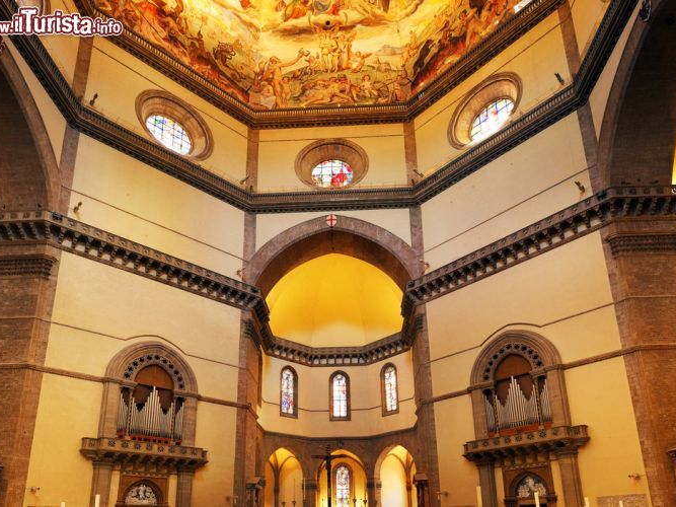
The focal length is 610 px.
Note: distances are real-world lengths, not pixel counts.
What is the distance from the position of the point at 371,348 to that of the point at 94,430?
64.7 ft

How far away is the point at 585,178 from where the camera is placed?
20818 millimetres

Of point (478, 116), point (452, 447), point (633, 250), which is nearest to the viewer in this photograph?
point (633, 250)

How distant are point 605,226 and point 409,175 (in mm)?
10775

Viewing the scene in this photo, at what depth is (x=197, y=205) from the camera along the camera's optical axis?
85.3ft

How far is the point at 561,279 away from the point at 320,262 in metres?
18.2

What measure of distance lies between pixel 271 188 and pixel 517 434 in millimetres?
15549

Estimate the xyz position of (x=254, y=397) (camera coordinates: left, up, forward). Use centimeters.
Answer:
(382, -664, 2800)

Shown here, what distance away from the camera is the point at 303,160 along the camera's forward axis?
29.9 meters

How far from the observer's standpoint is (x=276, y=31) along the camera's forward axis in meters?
31.5

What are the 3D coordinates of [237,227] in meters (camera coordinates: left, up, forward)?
(4.56, 1.17, 27.65)

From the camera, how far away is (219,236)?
1044 inches

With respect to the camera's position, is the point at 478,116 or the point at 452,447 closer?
the point at 452,447

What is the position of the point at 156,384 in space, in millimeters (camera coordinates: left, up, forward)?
(6602, -4777, 22128)

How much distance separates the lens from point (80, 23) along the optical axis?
21365mm

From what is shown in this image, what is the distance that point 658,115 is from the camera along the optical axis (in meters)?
18.6

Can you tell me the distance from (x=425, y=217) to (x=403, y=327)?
21.2 feet

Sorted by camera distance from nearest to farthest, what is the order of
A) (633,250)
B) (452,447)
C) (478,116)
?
1. (633,250)
2. (452,447)
3. (478,116)

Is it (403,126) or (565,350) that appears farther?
(403,126)

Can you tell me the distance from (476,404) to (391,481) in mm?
16591

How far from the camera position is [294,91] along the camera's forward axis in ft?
102

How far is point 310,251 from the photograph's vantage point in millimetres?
29674
